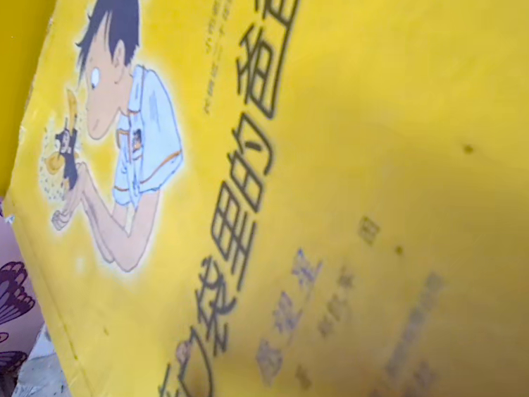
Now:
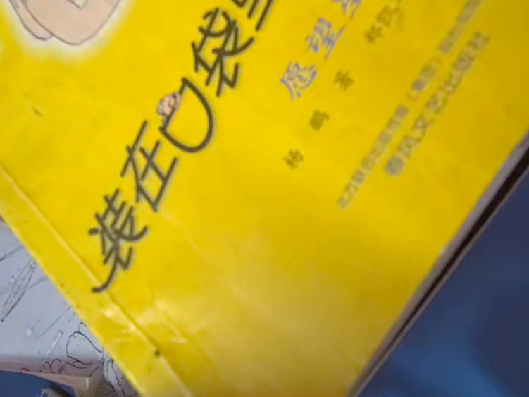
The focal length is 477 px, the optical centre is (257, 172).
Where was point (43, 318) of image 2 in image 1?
out of view
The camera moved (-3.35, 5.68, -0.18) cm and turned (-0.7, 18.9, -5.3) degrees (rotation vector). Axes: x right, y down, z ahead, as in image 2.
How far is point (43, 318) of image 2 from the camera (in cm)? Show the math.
In image 1: out of view, so can't triangulate
Depth ≈ 35.7 cm
